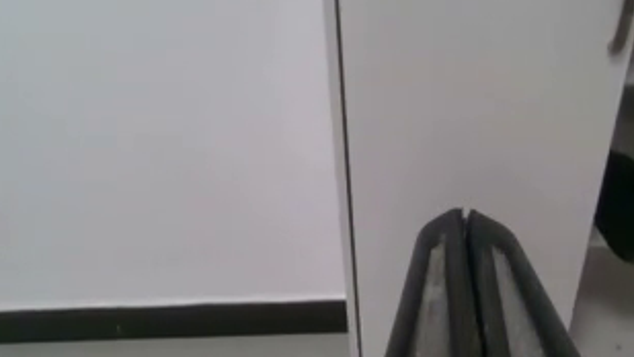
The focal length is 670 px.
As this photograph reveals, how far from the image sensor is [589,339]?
2.852ft

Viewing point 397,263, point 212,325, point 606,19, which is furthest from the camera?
point 212,325

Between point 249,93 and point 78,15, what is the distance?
8.09 inches

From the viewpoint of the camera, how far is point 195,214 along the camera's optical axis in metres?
0.991

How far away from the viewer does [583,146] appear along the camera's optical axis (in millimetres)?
583

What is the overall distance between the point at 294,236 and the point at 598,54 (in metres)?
0.570

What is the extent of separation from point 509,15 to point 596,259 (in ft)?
1.946

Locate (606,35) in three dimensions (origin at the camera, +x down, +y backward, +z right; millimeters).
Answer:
(-115, -525, 231)

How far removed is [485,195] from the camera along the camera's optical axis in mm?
614

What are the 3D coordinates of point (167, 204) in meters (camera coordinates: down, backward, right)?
(0.039, -0.984, -0.206)

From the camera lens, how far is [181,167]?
0.946 metres

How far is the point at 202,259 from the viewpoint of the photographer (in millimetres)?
1039

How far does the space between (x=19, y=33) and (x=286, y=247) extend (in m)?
0.431

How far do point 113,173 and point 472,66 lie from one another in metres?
0.581

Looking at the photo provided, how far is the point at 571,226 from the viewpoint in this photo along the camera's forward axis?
63.7 cm

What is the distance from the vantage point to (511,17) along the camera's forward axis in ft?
1.704

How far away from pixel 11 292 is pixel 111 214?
0.242 m

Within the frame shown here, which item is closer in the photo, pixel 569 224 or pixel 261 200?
pixel 569 224

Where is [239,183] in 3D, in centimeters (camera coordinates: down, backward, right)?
(0.9, -95.6, -10.4)

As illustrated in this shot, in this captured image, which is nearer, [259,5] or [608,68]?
[608,68]

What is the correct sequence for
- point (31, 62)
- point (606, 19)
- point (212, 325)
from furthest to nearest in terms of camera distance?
point (212, 325)
point (31, 62)
point (606, 19)

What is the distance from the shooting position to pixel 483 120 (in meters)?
0.569

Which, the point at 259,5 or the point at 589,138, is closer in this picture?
the point at 589,138
